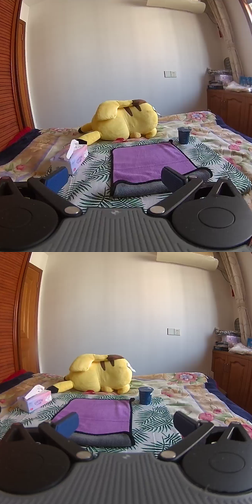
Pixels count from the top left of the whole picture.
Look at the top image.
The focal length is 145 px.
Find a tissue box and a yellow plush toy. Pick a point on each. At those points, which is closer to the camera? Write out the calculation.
Tissue box: at (73, 157), depth ≈ 48.6 cm
Yellow plush toy: at (126, 122), depth ≈ 80.6 cm
Compare the depths: 48.6 < 80.6
Closer to the camera: tissue box
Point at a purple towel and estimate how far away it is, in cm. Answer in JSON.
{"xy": [145, 161], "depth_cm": 51.6}
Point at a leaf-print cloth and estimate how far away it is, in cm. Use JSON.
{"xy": [95, 166], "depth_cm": 51.4}
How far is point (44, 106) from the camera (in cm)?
179.2
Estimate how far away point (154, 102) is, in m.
1.80
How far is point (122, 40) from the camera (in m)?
1.54
